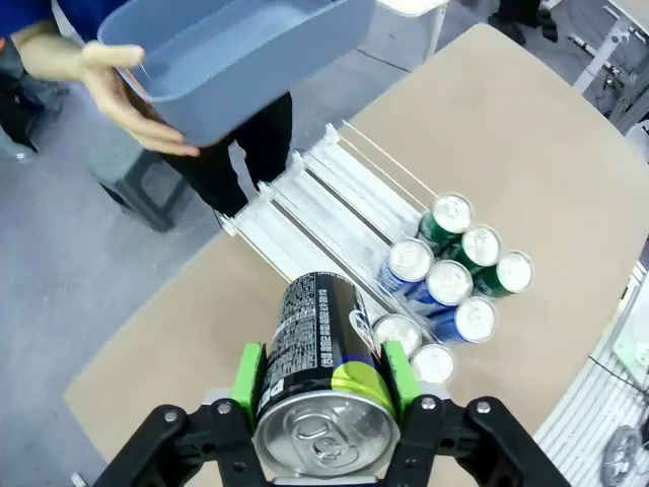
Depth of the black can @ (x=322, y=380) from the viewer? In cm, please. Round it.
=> Looks like 11 cm.
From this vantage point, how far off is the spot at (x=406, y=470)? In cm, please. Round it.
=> Close to 8 cm.
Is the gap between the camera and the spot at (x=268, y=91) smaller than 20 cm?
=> No
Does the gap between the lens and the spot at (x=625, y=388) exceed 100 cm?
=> No
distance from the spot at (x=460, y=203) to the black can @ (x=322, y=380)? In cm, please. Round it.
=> That's roughly 37 cm.
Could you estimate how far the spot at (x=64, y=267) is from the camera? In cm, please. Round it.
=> Depth: 146 cm.
